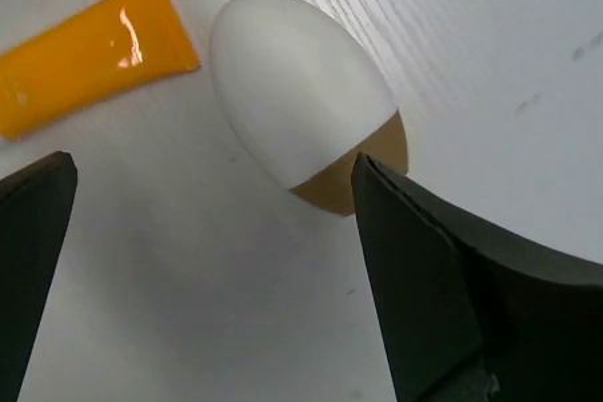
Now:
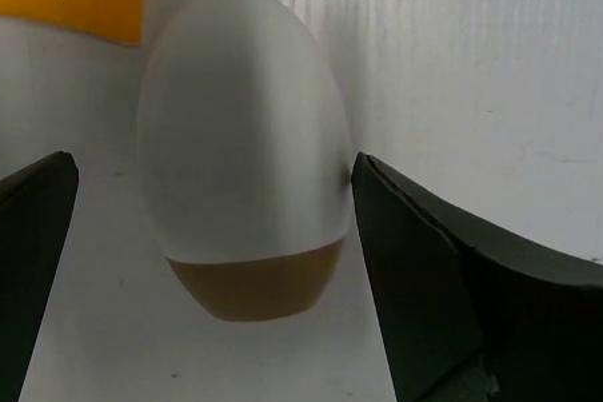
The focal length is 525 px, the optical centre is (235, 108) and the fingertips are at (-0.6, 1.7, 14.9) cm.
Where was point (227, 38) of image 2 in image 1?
[247, 28]
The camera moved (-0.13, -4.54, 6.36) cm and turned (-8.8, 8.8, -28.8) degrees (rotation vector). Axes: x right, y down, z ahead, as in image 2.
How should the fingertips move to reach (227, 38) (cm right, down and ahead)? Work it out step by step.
In image 1: (247, 28)
Lens distortion: small
Corrected for the turn = (247, 28) rotated by (8.8, -8.8, 28.8) degrees = (227, -58)
Shift in y = -58 - 38 = -96 px
Pixels from centre = -58 - 108 = -166 px
Depth = (focal length * move down - pixels from centre * move ahead) / shift = (525 * (-4.54) - (-166) * 6.36) / (-96) = (-2383.5 - (-1055.76)) / (-96) = -1327.74 / (-96) = 13.8 cm
Right of the camera = (x - centre x) * depth / focal length = (227 - 235) * 13.8 / 525 = -0.2 cm
Down from the camera = (y - centre y) * depth / focal length = (38 - 108) * 13.8 / 525 = -1.8 cm
Offset = (right, down, depth) - fingertips = (-0.2, -1.8, 13.8) - (-0.6, 1.7, 14.9) = (0.4, -3.5, -1.1) cm
Would the fingertips close on that exact spot? no
